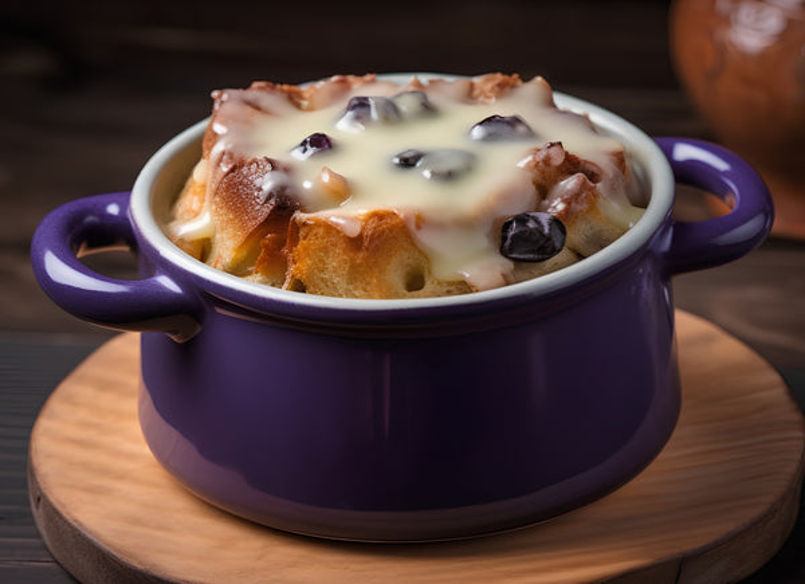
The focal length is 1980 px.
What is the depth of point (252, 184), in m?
0.416
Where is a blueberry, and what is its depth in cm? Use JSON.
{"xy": [531, 236], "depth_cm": 40.2}
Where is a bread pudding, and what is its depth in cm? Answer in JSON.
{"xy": [403, 187], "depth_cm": 41.2}
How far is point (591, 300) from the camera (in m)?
0.401
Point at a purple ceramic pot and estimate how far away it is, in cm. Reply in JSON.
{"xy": [408, 363], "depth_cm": 39.1}
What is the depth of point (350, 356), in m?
0.392
